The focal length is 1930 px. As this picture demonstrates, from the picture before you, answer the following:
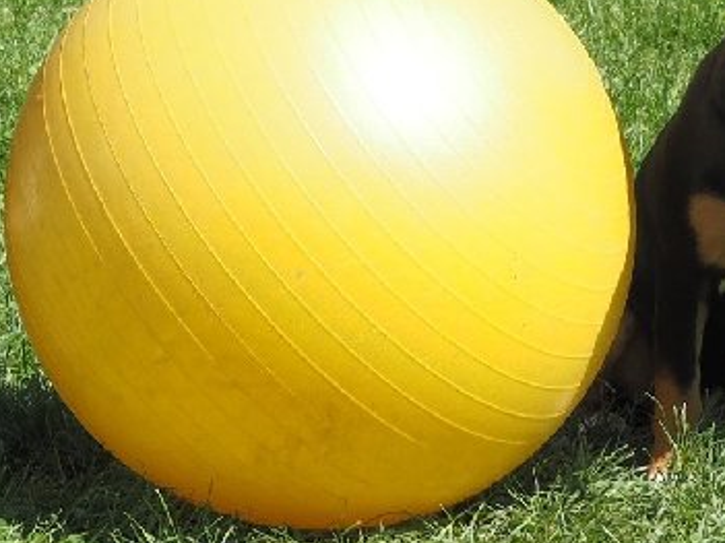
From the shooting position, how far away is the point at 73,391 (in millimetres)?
4060

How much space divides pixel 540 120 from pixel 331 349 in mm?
622

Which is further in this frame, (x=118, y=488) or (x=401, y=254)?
(x=118, y=488)

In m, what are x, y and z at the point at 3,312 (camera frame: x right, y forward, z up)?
(-0.99, 5.28, -0.11)

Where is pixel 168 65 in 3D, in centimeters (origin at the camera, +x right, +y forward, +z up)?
(-38, 375, 40)

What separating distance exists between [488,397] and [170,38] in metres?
0.96

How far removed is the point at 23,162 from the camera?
4.02 meters

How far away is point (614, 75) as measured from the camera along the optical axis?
7.15 m

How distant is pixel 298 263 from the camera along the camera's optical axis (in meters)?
3.65

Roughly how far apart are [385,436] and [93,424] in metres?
0.66

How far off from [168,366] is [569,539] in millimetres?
1026

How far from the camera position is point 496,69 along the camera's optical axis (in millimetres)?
3797

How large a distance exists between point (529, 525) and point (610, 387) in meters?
0.75

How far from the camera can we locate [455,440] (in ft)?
12.8

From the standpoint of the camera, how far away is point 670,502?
4.39 metres

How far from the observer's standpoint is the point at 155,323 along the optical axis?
3759 mm

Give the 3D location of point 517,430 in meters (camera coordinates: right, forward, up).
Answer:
(0.32, 4.02, -0.33)

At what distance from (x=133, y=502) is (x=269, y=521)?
1.19 feet

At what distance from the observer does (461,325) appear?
3.76m

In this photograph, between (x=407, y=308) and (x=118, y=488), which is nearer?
(x=407, y=308)
